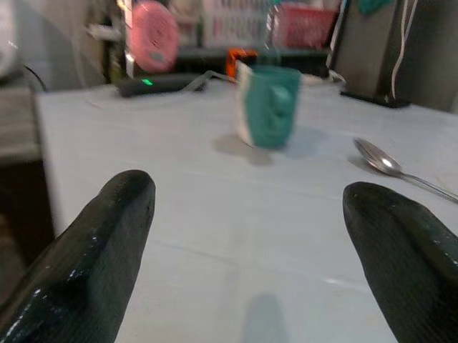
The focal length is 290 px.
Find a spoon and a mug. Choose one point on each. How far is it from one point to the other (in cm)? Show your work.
Spoon: pixel (379, 160), depth ≈ 32.7 cm
Mug: pixel (268, 94), depth ≈ 32.3 cm
Difference in the image plane ≈ 14.6 cm
Depth difference = 32.7 - 32.3 = 0.4 cm
Distance = √(difference in the image plane² + depth difference²) = √(14.6² + 0.4²) = 14.6 cm
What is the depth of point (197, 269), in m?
0.194
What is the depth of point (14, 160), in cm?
34.7
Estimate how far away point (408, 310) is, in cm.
6.7
